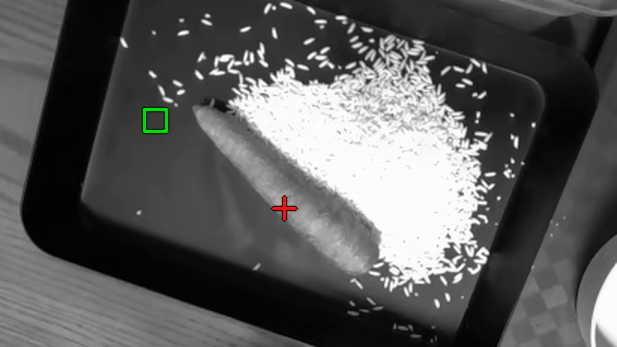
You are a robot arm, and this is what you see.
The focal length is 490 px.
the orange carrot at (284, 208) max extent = 13.4 cm
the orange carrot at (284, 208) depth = 27.1 cm
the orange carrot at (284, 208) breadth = 2.7 cm
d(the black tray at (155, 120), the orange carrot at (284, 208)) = 9.8 cm
